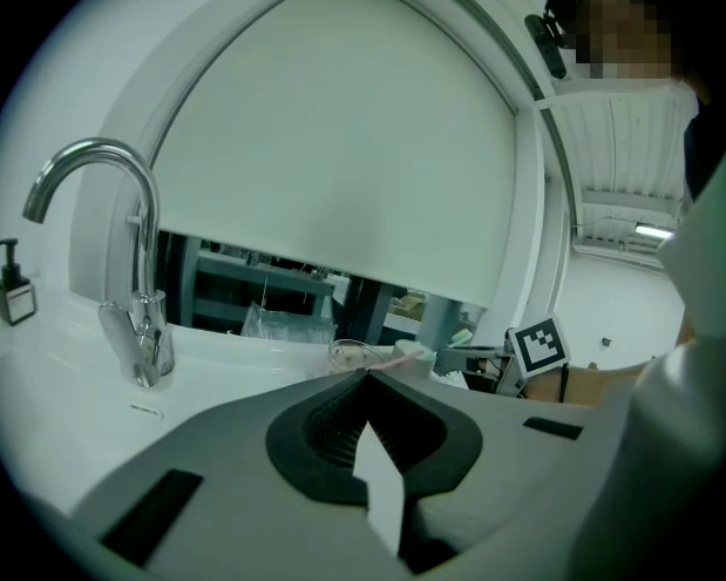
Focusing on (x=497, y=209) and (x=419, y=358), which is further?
(x=497, y=209)

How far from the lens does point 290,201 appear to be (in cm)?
39.6

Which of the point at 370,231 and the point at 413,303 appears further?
the point at 413,303

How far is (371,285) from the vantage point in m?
0.67

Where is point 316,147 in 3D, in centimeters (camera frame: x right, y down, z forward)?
(-12.4, -37.8, 38.3)

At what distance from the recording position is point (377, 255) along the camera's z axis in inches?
21.32

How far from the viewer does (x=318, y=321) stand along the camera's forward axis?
73.0 centimetres

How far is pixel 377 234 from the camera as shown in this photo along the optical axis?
0.53 m

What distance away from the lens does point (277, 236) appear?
0.40 m

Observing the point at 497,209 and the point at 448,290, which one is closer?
the point at 448,290

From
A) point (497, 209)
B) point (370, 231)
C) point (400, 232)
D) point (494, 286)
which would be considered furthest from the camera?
point (494, 286)

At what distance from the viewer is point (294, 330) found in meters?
0.63

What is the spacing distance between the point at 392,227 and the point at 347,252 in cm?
17.3

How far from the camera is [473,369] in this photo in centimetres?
22.8

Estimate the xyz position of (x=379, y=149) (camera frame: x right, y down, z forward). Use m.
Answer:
(0.050, -0.433, 0.457)

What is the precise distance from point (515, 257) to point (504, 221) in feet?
0.78

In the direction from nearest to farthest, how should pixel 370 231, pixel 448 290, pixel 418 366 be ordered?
pixel 418 366 < pixel 370 231 < pixel 448 290

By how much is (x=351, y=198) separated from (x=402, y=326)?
49.83 inches

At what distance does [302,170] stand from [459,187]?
63.7 centimetres

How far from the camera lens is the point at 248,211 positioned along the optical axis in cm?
35.9

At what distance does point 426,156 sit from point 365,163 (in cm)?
26.8

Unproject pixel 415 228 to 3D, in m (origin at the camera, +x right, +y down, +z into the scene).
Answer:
(0.184, -0.218, 0.584)

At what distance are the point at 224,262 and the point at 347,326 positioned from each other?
2.438 feet
